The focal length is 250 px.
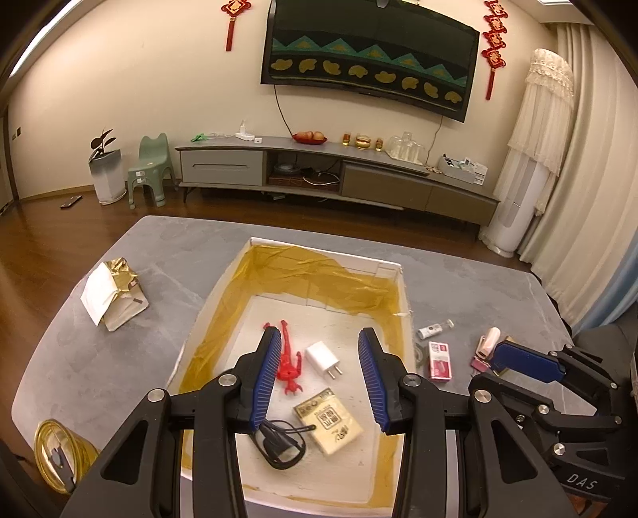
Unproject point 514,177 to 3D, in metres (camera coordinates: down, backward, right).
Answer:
(-0.668, -1.257, 1.420)

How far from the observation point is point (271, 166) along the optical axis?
1514 millimetres

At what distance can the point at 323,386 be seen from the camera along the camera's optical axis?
0.999 feet

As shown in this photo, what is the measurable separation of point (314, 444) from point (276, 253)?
26.4cm

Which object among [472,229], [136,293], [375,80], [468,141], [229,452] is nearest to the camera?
[229,452]

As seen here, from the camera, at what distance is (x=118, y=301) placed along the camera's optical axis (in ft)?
0.993

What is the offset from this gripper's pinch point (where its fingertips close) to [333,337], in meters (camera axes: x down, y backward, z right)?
(0.069, -0.239, 0.024)

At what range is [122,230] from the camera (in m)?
1.268

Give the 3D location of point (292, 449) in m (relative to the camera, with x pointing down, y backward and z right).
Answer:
(0.193, -0.210, -0.028)

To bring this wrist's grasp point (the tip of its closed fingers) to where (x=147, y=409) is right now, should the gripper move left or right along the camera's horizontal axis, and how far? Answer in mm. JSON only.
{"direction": "left", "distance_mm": 56}

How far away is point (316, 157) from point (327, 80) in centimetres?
59.0

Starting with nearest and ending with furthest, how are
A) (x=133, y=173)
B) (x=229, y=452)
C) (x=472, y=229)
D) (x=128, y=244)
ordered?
(x=229, y=452) → (x=128, y=244) → (x=133, y=173) → (x=472, y=229)

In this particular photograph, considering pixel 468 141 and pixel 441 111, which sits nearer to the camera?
pixel 441 111

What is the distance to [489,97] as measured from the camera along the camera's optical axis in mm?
1171

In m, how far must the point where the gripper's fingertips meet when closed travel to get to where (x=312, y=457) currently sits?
0.210

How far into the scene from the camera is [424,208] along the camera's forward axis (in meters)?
1.482

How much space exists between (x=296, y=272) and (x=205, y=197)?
164.0 cm

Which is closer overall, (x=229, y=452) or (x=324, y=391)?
(x=229, y=452)

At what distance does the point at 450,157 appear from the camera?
1562mm

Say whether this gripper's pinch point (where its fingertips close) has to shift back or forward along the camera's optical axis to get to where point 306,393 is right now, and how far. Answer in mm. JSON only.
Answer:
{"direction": "forward", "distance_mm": 164}

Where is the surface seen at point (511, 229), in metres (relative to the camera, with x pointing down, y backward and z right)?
(-0.310, -1.432, 1.482)

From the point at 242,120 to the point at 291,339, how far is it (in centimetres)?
170.5

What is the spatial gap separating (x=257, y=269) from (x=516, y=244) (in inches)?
81.57

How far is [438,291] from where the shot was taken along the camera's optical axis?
0.483 meters

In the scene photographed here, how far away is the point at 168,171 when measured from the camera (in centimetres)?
157.7

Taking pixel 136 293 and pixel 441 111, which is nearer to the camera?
pixel 136 293

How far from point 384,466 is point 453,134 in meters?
1.993
